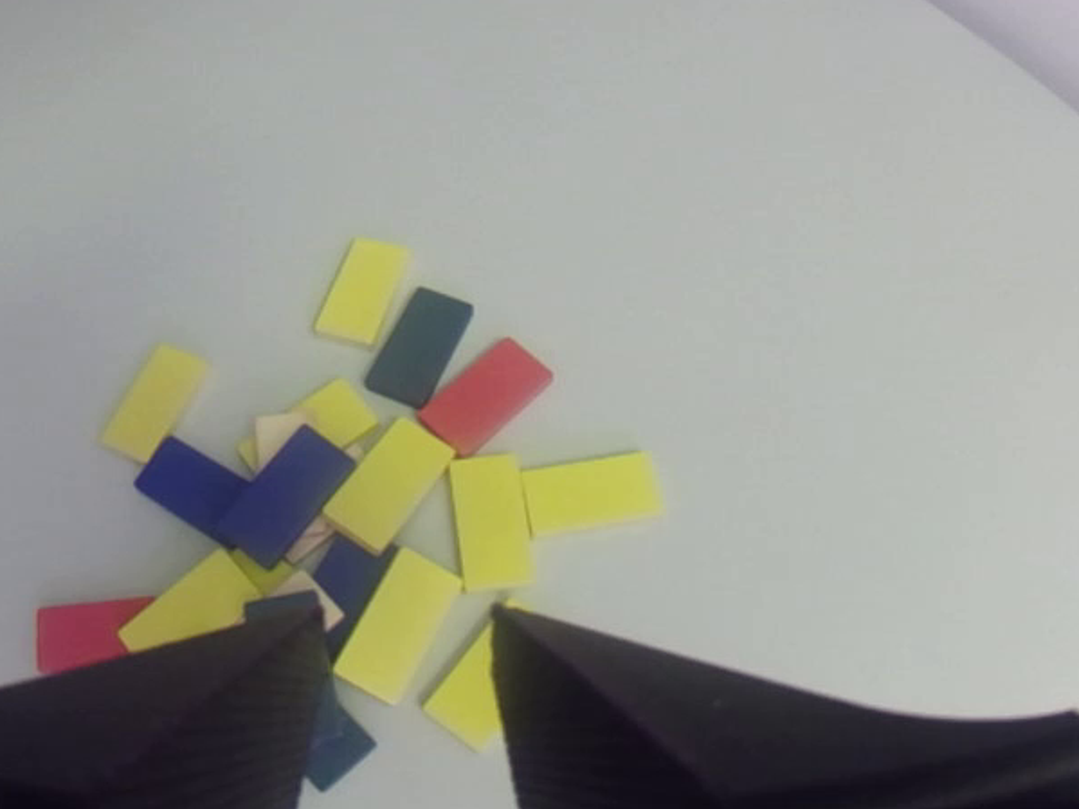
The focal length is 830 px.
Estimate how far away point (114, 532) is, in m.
0.255
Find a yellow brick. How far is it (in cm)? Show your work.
Pixel: (398, 624)
Endpoints: (362, 689), (433, 562)
Size in pixels = √((433 - 362)² + (689 - 562)²) = 145 px
Real size ≈ 4.2 cm
Depth = focal length · real size / size in pixels = 830 · 4.2 / 145 = 24.0 cm
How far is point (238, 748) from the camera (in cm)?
7.8
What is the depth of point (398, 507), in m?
0.244
